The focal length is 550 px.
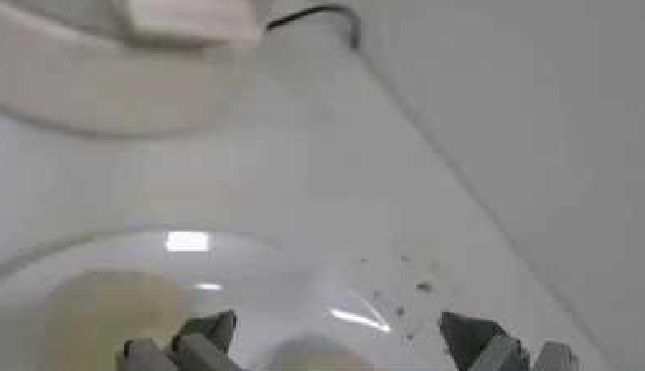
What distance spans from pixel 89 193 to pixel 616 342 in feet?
1.508

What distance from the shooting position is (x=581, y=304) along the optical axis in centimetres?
51.1

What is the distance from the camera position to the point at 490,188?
1.859 feet

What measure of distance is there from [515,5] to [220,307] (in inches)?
15.51

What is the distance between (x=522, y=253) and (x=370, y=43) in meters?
0.300

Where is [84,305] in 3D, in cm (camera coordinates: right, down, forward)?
(-12.6, 6.4, 28.6)

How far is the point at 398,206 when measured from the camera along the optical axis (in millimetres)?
502

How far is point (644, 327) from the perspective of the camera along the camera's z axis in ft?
1.549

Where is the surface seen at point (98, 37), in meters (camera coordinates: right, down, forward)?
(-0.136, -0.090, 0.330)

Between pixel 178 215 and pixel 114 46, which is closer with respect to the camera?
pixel 114 46

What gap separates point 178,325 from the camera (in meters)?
0.312

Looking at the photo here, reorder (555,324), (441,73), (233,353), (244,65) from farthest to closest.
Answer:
(441,73) > (555,324) > (244,65) > (233,353)

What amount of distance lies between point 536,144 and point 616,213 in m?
0.094

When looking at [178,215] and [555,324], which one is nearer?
[178,215]

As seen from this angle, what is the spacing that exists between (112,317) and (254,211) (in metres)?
0.147

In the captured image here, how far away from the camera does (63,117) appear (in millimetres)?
370

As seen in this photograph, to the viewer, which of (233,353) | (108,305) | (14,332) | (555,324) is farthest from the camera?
(555,324)

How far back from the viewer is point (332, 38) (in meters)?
0.666

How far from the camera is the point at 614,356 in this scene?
493 mm

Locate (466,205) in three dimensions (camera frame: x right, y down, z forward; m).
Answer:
(0.144, 0.020, 0.551)

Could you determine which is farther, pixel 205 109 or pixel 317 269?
pixel 205 109

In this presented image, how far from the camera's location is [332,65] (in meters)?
0.622

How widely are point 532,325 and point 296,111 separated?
0.289 meters
